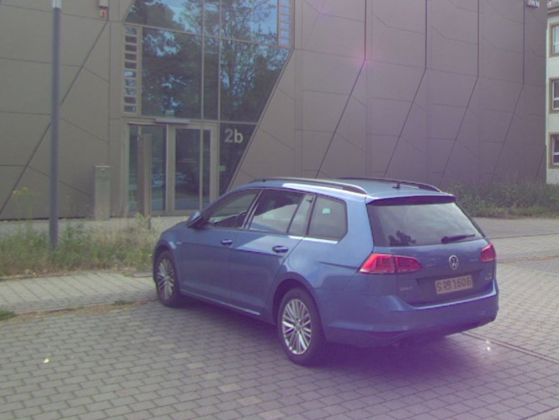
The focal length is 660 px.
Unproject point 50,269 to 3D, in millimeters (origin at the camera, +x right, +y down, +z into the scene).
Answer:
(-3116, 777, 9921)

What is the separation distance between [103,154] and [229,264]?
1208 cm

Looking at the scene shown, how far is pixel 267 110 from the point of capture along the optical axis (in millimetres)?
19945

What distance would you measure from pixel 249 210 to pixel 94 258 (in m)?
4.31

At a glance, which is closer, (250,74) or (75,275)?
(75,275)

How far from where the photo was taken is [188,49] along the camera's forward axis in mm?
40326

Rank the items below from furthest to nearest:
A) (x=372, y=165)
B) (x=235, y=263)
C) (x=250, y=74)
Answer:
(x=250, y=74) → (x=372, y=165) → (x=235, y=263)

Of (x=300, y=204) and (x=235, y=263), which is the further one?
(x=235, y=263)

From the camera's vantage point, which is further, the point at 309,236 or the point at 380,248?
the point at 309,236

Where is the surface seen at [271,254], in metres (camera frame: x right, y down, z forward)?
(-0.05, 0.37, 5.95)

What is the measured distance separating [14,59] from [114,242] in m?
7.96

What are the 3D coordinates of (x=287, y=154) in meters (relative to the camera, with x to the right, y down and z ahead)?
(0.30, -1.62, 20.29)

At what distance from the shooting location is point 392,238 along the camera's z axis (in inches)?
198

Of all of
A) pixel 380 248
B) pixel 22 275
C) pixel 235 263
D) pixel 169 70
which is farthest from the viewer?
pixel 169 70

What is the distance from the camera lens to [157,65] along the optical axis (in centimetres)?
4162

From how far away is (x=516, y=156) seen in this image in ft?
83.2

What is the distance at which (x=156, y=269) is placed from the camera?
8.07 meters

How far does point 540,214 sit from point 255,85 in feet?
93.2

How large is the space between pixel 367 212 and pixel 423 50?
1907 cm

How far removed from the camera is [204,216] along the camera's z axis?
704cm

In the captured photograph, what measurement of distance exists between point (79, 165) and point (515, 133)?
16599mm

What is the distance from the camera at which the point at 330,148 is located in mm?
21053

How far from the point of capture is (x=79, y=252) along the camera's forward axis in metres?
10.3
